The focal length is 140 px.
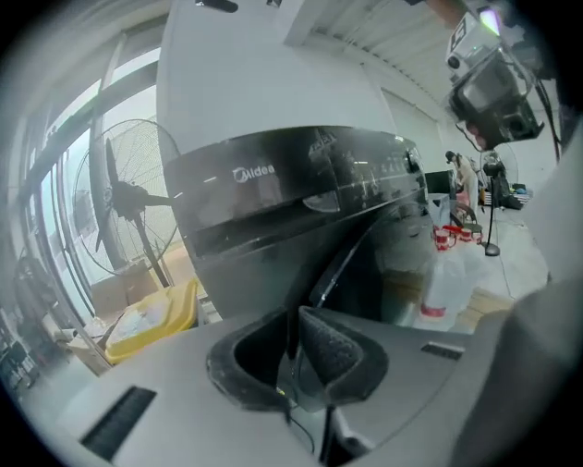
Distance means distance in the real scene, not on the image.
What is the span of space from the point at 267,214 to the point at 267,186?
3.3cm

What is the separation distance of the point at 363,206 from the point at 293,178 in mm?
121

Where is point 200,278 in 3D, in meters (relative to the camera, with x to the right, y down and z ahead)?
(-0.110, 0.055, 0.148)

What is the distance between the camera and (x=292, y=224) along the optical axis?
0.565 feet

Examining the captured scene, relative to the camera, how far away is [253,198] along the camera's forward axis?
0.508 feet

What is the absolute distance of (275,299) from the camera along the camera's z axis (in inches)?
7.16

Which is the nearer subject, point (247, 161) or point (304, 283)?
point (247, 161)

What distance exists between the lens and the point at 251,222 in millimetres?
157

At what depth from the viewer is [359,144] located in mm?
197

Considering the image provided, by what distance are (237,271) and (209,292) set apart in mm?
49

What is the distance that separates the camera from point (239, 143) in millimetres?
144

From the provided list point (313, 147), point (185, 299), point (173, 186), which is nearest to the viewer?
point (173, 186)

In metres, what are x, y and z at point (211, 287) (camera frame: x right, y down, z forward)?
(-0.100, 0.066, 0.153)

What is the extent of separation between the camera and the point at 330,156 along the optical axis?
17.9 centimetres

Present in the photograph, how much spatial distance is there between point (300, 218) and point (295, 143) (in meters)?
0.10

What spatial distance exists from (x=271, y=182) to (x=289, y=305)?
171mm

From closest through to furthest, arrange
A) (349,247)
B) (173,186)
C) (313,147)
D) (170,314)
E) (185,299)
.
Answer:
1. (173,186)
2. (313,147)
3. (349,247)
4. (170,314)
5. (185,299)

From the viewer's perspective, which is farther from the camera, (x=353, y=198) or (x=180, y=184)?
(x=353, y=198)

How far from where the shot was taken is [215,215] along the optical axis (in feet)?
0.47

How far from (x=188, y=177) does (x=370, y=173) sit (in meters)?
0.26

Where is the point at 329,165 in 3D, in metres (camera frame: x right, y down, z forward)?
(0.052, -0.094, 0.179)

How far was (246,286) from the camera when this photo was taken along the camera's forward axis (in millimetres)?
166
